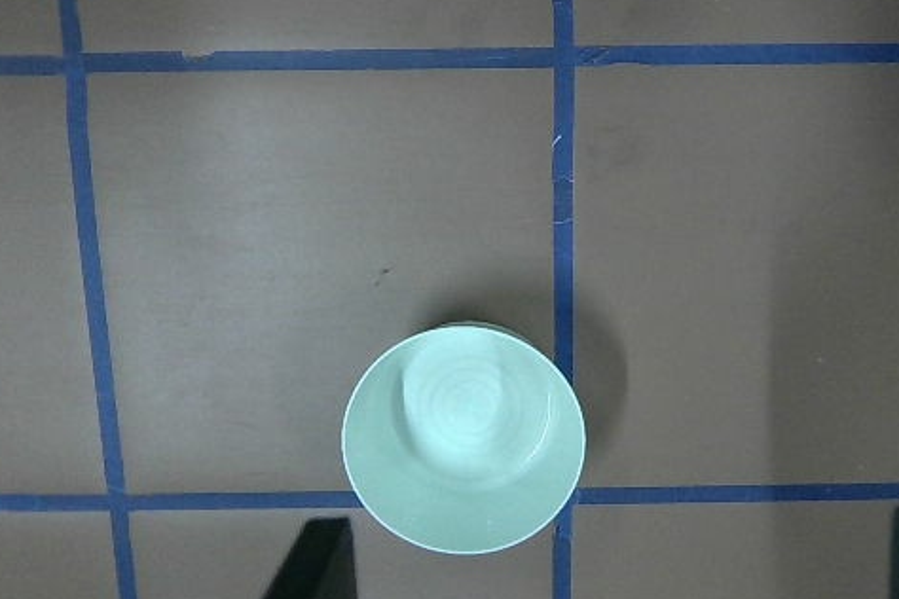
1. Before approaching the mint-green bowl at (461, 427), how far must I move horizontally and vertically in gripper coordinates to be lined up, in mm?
left 62 mm, down 93 mm
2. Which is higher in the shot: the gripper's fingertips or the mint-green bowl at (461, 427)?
the mint-green bowl at (461, 427)
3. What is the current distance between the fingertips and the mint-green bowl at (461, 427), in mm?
329 mm
